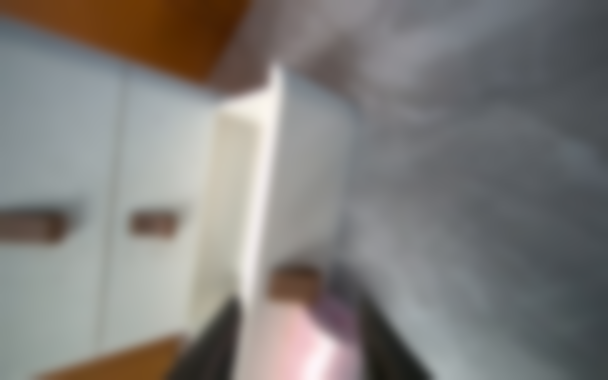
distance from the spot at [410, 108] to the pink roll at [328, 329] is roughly 14.4 cm
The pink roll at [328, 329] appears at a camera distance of 13.7 cm.
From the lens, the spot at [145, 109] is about 19.5 cm away.
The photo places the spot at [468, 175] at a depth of 11.3 cm.
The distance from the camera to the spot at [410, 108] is 14.0 cm.
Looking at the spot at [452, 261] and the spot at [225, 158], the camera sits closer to the spot at [452, 261].
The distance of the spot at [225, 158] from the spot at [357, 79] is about 19.1 cm.
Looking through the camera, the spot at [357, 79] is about 17.7 cm away.
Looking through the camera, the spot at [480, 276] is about 10.6 cm away.
